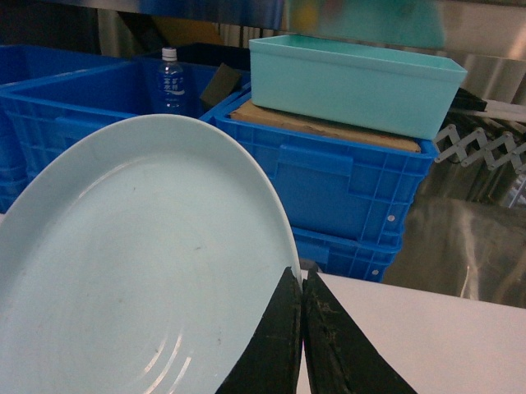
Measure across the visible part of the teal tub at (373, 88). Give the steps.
Physical size ≈ 29.8 cm
Endpoints: (251, 69), (451, 101)
Size in the image = √((451 - 251)² + (101 - 69)²) = 203 px
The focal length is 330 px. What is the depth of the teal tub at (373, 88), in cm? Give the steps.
Distance from the camera = focal length · physical size / size in the image = 330 · 29.8 / 203 = 48.4 cm
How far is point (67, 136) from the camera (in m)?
0.472
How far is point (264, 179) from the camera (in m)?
0.116
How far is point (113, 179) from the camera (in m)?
0.168
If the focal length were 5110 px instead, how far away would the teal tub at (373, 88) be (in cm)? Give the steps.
Distance from the camera = focal length · physical size / size in the image = 5110 · 29.8 / 203 = 750.1 cm
